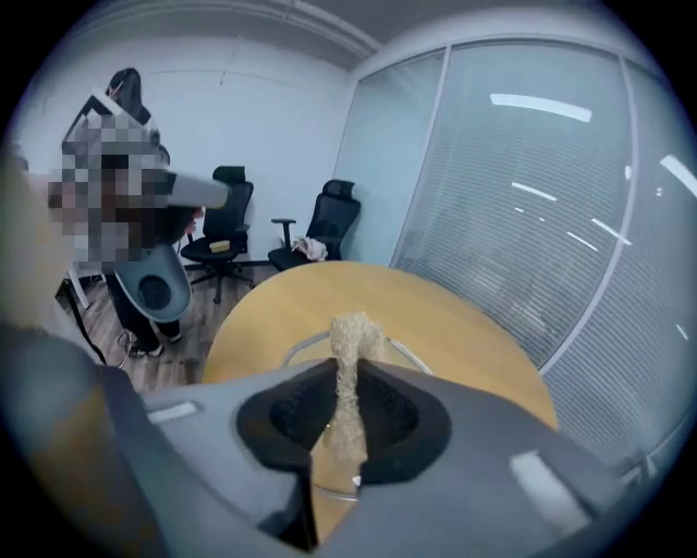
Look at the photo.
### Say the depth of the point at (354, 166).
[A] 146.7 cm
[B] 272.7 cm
A

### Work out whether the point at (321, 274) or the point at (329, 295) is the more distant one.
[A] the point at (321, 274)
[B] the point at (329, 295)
A

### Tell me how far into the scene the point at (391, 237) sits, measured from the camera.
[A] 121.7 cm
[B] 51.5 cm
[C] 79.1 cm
A

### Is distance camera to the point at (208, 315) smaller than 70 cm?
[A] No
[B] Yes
A

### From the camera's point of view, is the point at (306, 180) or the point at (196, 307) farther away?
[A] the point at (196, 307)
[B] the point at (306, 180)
B

